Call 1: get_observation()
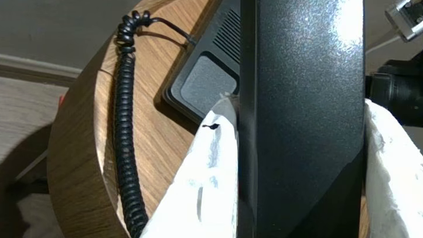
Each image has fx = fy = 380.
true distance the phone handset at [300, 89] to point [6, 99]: 915 mm
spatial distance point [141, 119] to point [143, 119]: 2 mm
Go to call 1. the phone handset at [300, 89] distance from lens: 98 mm
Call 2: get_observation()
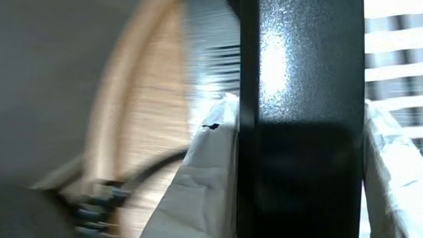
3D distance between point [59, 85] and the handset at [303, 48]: 453 mm
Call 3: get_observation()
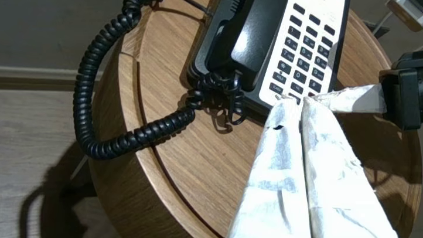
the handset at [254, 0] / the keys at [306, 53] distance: 85 mm
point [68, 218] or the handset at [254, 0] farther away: Point [68, 218]
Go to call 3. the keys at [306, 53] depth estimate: 405 mm
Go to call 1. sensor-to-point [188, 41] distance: 417 mm
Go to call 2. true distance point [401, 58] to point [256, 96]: 123 mm
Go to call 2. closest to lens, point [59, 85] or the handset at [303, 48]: The handset at [303, 48]
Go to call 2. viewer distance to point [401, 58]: 193 mm
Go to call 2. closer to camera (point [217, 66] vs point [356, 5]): Point [356, 5]
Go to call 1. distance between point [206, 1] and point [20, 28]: 429 mm
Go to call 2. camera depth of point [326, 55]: 111 mm
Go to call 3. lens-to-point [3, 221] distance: 815 mm
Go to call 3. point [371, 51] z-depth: 540 mm
